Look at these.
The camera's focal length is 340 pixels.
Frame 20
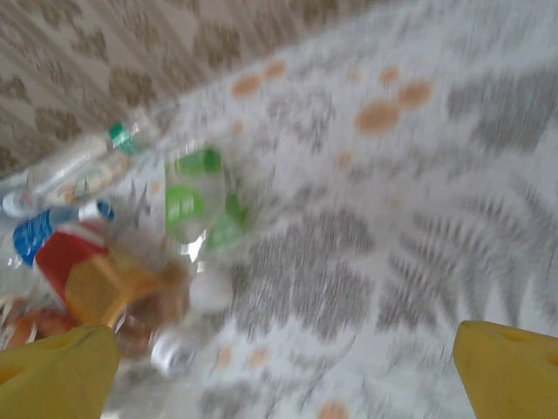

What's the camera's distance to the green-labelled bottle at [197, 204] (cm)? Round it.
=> about 27 cm
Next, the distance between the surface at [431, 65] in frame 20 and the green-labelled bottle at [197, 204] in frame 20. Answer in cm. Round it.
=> about 26 cm
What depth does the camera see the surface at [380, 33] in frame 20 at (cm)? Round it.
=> about 38 cm
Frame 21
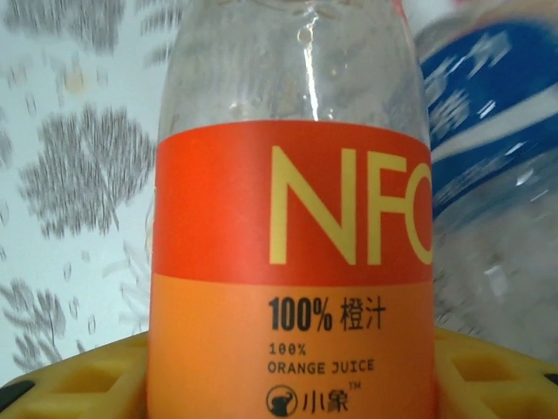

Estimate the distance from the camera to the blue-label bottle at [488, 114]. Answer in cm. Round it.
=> about 10 cm
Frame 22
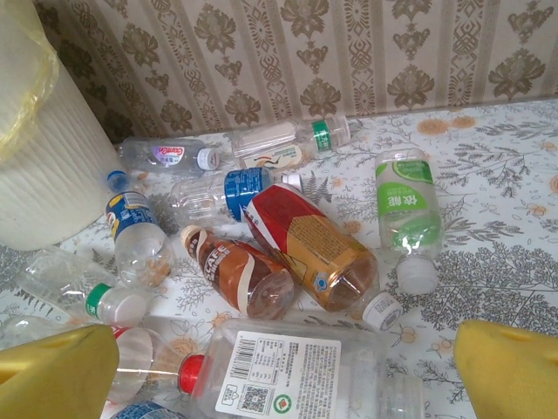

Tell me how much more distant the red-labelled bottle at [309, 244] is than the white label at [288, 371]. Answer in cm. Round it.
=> about 6 cm
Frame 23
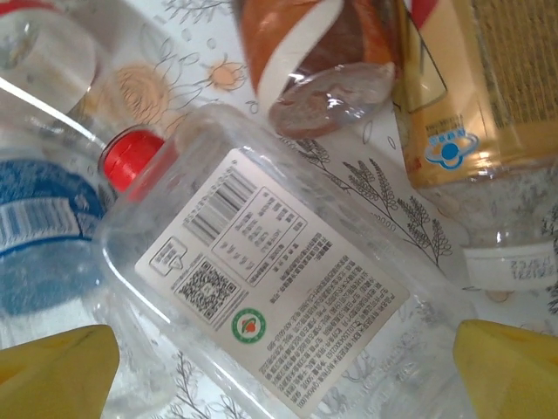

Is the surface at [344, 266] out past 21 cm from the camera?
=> nope
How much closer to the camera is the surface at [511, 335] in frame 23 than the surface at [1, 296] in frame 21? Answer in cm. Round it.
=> 6 cm
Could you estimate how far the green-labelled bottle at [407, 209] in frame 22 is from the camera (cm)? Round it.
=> about 32 cm
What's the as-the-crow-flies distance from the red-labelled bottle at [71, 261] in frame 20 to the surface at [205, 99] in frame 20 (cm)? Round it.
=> about 26 cm
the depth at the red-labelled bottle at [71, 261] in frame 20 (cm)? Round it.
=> about 29 cm
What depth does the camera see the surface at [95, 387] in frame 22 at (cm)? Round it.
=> about 8 cm
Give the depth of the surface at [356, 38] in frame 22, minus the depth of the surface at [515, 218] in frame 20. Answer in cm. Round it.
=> 26 cm
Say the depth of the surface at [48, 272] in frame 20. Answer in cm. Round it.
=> about 29 cm
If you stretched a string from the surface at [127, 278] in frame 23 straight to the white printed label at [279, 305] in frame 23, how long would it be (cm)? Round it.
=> about 6 cm
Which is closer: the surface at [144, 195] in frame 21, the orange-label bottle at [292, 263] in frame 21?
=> the orange-label bottle at [292, 263] in frame 21
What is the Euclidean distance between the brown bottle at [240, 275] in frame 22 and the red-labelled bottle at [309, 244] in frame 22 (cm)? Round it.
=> about 7 cm
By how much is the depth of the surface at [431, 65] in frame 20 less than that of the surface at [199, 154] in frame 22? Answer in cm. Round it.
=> 17 cm
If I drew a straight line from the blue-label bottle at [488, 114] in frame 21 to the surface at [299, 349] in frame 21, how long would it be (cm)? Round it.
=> about 9 cm
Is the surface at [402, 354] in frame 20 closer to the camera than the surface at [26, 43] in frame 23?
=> nope
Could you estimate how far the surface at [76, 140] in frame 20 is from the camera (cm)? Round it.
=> about 55 cm
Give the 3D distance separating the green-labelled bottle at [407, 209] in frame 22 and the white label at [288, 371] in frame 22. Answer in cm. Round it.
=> about 18 cm
